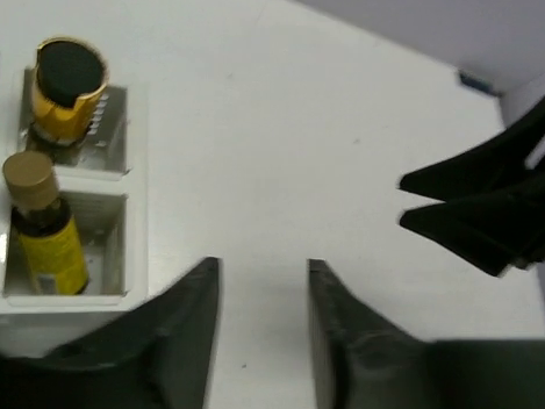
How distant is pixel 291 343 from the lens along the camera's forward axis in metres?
0.514

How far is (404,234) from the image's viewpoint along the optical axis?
2.163 feet

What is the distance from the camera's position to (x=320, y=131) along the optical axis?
2.094 feet

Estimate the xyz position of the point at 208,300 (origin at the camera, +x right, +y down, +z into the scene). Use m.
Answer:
(-0.018, 0.027, 0.130)

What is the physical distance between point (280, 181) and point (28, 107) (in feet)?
1.023

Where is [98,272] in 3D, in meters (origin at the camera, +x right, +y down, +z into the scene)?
(-0.158, 0.062, 0.414)

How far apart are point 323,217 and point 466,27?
0.446m

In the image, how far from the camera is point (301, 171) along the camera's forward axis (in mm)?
600

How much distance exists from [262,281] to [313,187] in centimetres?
15.1

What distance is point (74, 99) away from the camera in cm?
27.9

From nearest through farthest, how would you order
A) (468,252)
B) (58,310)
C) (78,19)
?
(58,310), (468,252), (78,19)

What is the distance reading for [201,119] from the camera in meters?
0.549

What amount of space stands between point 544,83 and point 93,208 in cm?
90.5

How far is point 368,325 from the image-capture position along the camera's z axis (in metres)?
0.088

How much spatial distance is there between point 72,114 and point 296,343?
0.348 m

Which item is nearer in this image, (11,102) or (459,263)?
(11,102)

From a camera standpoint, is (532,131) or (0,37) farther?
(0,37)

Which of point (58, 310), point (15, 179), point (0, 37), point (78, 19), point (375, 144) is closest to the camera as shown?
point (15, 179)

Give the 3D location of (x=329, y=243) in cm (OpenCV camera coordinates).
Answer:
(7.3, 5.0, 58.6)

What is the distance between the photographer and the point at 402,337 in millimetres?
84

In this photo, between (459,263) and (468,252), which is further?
(459,263)

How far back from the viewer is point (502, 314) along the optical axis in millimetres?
714

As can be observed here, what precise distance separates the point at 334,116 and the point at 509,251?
0.397 meters
